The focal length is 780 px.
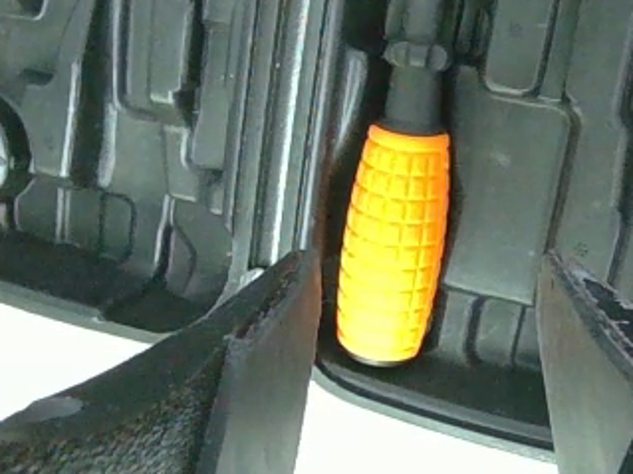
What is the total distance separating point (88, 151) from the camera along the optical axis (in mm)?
243

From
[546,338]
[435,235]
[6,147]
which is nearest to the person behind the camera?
[546,338]

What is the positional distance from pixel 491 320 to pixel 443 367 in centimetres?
1.9

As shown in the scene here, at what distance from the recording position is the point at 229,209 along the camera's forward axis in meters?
0.21

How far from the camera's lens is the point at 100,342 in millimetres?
281

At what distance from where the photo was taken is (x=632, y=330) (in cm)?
9.7

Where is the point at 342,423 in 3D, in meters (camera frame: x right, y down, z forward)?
(0.009, 0.059, 0.256)

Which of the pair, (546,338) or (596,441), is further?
(546,338)

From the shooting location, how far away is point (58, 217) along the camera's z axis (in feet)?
0.87

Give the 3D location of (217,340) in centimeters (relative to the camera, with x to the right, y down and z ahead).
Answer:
(-1.2, 1.3, 10.2)

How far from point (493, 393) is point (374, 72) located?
0.09 m

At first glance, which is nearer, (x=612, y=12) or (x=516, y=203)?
(x=612, y=12)

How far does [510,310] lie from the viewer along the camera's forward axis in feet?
0.70

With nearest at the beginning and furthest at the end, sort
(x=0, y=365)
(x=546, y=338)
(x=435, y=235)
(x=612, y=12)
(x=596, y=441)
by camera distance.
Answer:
(x=596, y=441) → (x=546, y=338) → (x=612, y=12) → (x=435, y=235) → (x=0, y=365)

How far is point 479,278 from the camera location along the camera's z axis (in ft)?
0.69

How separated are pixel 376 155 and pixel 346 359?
0.193 feet

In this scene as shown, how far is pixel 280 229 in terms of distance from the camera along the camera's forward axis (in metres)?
0.21

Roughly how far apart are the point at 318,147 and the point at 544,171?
5.8 centimetres

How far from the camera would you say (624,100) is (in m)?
0.17

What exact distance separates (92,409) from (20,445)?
3.3 cm

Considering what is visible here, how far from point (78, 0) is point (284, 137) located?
0.08 meters

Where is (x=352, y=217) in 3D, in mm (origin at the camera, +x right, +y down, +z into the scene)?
(10, -5, 202)

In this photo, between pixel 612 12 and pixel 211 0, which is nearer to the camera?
pixel 612 12
